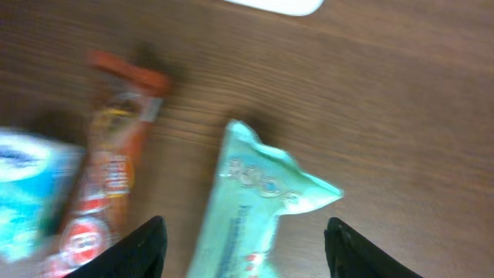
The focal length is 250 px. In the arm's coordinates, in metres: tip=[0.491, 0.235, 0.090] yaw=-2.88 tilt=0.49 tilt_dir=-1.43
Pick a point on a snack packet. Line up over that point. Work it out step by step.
Snack packet: at (265, 189)
Going straight down, the gripper lands at: (238, 200)
Error right in the image ≈ 0.016 m
Error up in the image ≈ 0.007 m
Image right, in the arm's axes = (cos(yaw), sin(yaw)) = (cos(-2.88), sin(-2.88)) = (-0.966, -0.259)
Image up, in the arm's axes = (-sin(yaw), cos(yaw)) = (0.259, -0.966)
Move = error right · image right + error up · image up = 0.016 · (-0.966, -0.259) + 0.007 · (0.259, -0.966) = (-0.014, -0.011) m
Goal = tip + move = (0.491, 0.235) + (-0.014, -0.011) = (0.477, 0.224) m
Length of the move = √((-0.014)² + (-0.011)²) = 0.018 m
Already lined up (within 0.02 m)? 0.018 < 0.02, so yes
